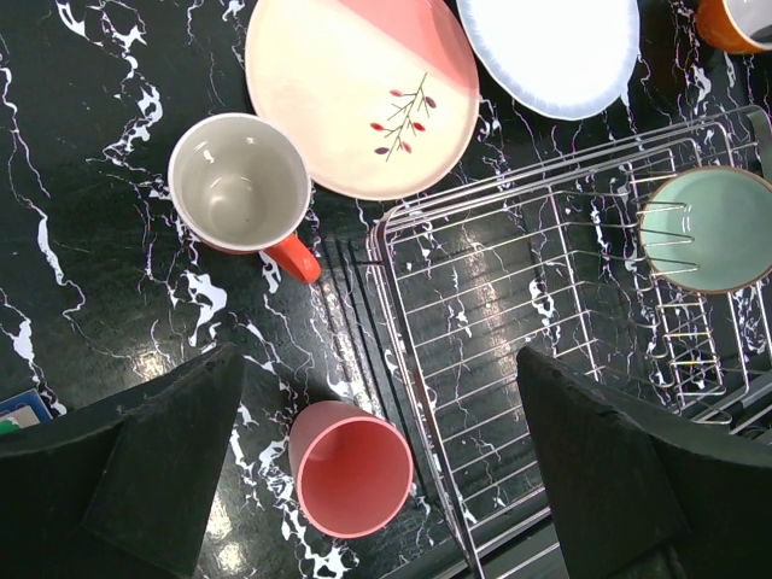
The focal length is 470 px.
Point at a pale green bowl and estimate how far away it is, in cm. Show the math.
Location: (721, 228)
Endpoints: (706, 168), (706, 292)
Size in pixels = 292 − 168 = 124 px
Real size ≈ 11.8 cm
Depth = focal length × real size / size in pixels = 470 × 11.8 / 124 = 44.7 cm
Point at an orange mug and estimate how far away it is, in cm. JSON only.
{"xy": [239, 181], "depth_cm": 36.6}
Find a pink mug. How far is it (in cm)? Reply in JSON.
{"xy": [350, 458], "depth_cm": 37.9}
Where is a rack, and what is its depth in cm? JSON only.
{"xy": [497, 264], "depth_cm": 46.0}
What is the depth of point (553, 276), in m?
0.482
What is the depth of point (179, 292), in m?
0.361
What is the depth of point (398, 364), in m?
0.420
